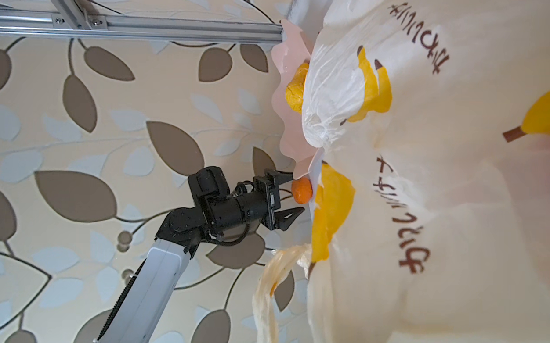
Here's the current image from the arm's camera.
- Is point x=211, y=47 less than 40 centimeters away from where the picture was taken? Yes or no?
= No.
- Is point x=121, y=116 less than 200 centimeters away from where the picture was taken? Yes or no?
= Yes.
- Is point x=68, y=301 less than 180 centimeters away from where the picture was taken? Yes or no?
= Yes.
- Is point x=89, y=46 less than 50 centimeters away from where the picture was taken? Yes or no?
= No.
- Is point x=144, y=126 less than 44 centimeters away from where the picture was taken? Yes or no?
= No.
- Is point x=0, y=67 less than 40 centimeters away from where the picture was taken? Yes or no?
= No.
